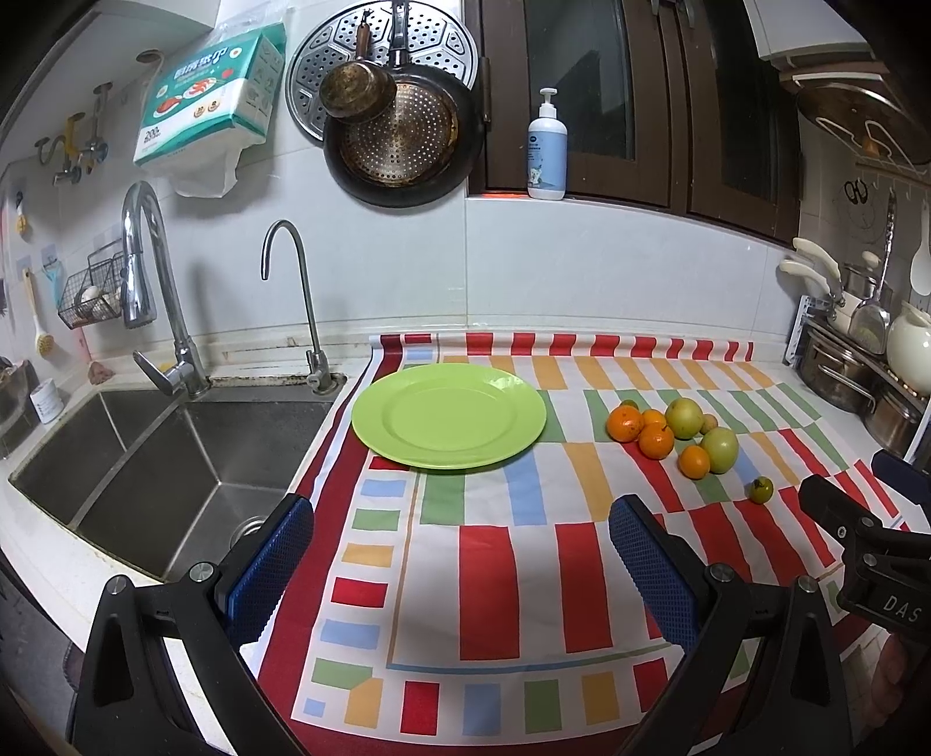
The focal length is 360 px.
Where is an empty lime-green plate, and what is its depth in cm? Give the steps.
Pixel: (448, 422)
Endpoints: (351, 414), (546, 418)
Span in pixels = √((546 − 351)² + (418 − 414)²) = 195 px
True span ≈ 21.7 cm
Distance = focal length × true span ÷ span in pixels = 360 × 21.7 ÷ 195 = 40.1 cm
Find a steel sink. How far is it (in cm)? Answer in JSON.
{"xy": [169, 466], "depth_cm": 45.8}
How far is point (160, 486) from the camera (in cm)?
43.1
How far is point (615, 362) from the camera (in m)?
0.546
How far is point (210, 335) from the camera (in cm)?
57.4
